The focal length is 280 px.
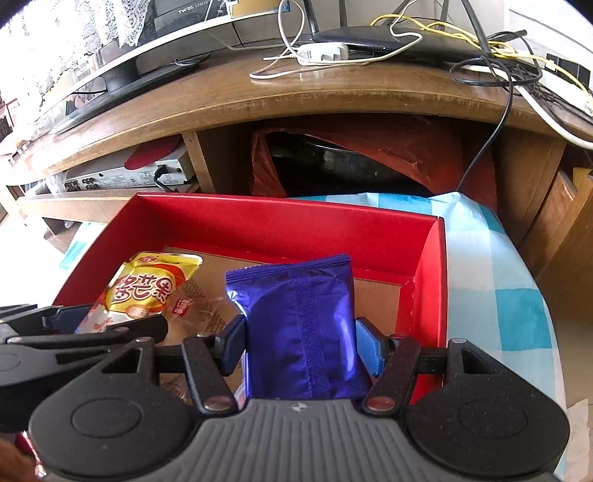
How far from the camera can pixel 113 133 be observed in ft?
0.718

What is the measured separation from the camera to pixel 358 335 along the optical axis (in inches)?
4.81

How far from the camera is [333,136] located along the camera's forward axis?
0.898ft

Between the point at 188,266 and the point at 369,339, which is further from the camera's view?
the point at 188,266

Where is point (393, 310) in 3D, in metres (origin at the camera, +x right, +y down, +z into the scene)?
(0.070, 0.039, 0.196)

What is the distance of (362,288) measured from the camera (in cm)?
21.2

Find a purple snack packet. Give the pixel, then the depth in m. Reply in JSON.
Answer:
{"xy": [300, 319], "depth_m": 0.131}

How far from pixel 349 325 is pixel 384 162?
0.198m

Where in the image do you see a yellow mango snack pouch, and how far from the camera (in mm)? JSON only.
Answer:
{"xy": [144, 290], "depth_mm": 171}

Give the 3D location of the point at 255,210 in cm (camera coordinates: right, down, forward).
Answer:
(-3.3, -3.6, 20.5)

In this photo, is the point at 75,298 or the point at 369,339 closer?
the point at 369,339

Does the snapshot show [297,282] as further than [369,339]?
Yes

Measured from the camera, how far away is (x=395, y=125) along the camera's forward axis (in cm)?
27.3

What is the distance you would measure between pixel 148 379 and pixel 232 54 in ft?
1.954

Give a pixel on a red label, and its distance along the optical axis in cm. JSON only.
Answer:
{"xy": [180, 307], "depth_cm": 18.3}

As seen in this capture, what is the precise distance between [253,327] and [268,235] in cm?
10.5

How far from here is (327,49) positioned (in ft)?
0.757

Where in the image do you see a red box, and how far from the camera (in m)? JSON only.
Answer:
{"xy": [277, 225], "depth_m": 0.211}

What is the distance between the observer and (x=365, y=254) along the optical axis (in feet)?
0.670

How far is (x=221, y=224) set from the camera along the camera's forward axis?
0.753ft

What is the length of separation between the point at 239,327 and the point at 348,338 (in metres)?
0.052
